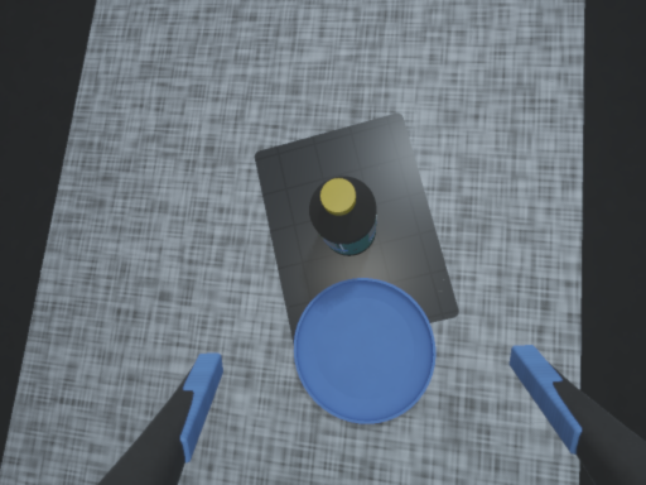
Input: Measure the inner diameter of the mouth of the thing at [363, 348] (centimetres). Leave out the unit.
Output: 15.8
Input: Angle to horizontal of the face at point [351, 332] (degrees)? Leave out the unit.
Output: 0
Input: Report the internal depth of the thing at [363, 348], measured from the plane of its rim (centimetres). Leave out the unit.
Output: 1.5
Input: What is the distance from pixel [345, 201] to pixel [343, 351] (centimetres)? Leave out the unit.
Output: 21.5
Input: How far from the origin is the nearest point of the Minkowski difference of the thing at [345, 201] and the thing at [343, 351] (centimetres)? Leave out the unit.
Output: 2.9
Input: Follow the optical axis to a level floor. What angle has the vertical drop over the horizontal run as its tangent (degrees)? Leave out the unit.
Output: 78
